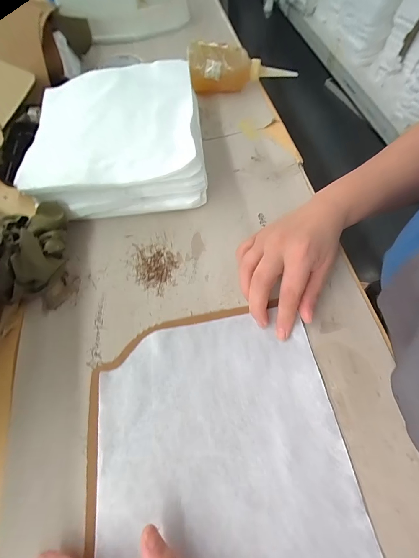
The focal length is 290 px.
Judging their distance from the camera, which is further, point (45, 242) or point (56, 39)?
point (56, 39)

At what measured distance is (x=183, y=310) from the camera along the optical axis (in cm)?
31.1

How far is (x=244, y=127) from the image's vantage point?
0.45 metres

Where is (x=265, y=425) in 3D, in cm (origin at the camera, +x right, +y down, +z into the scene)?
(5.0, 13.0, 25.3)

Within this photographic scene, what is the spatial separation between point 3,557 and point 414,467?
0.33m

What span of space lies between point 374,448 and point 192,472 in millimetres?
155

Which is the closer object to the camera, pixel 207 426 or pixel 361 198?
pixel 207 426

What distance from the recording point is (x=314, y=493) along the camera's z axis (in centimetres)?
22.9

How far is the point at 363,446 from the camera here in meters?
0.24

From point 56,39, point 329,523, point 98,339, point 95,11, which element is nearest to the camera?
point 329,523

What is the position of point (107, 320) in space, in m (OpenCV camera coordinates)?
(-0.112, 0.045, 0.312)

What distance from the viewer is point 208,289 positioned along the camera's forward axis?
12.65 inches

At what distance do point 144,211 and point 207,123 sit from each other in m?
0.20

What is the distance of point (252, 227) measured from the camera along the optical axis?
35.5 cm

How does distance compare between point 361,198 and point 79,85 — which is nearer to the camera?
point 361,198

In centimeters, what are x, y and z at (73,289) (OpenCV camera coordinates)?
(-15.7, 1.2, 33.0)

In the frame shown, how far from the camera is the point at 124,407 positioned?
0.27m

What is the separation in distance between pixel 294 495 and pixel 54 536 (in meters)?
0.19

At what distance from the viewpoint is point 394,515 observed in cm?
22.2

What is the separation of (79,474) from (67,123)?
404 millimetres

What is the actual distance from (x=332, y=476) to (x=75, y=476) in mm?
217

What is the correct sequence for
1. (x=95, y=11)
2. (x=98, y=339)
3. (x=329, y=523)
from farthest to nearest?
(x=95, y=11)
(x=98, y=339)
(x=329, y=523)

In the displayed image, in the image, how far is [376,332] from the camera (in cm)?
28.5
